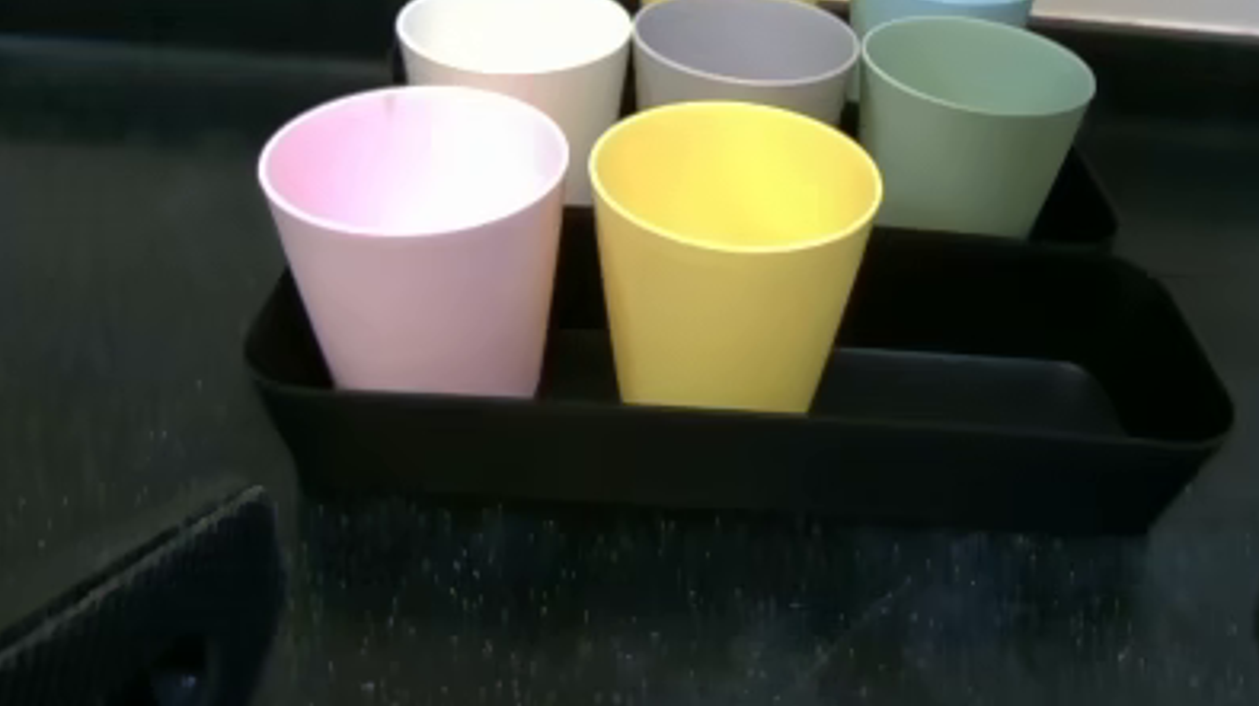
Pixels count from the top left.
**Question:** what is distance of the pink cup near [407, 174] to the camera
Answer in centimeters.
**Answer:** 29.9 centimeters

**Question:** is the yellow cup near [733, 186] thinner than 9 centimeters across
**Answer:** yes

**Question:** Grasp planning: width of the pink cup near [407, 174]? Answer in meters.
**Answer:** 0.068 meters

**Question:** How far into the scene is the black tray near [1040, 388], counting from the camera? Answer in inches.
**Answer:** 13.8 inches

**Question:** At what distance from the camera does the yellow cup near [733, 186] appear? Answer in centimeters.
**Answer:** 32.0 centimeters

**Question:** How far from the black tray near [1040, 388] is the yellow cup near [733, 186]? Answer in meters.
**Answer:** 0.128 meters

